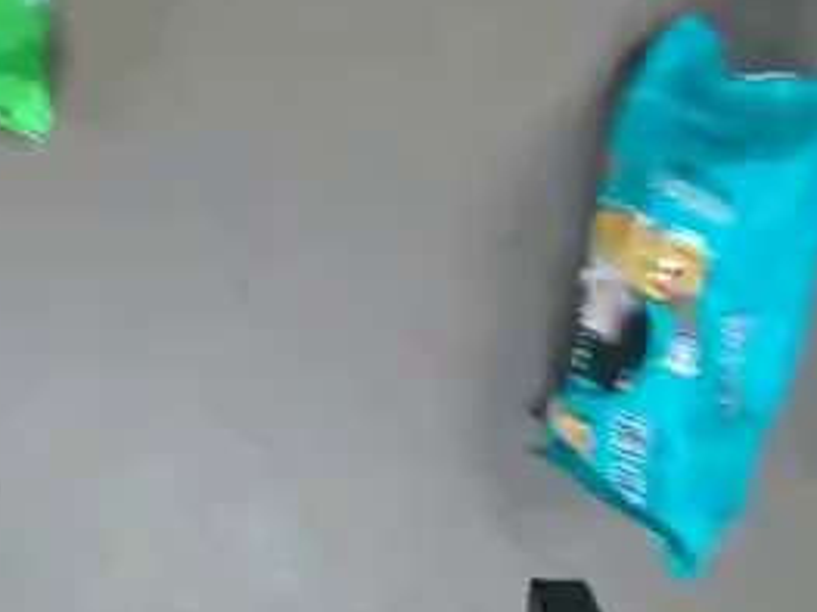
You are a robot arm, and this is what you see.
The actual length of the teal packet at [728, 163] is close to 10.4 cm.
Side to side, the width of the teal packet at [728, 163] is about 5.3 cm.
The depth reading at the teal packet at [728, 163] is 25.8 cm.
